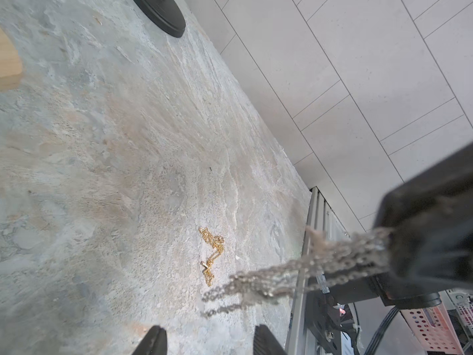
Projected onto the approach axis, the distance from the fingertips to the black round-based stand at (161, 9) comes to 0.385 m.
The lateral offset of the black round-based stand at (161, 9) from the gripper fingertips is 0.078 m left.
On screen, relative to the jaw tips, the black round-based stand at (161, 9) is higher.
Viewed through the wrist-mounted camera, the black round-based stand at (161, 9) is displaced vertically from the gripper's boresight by 0.188 m up.
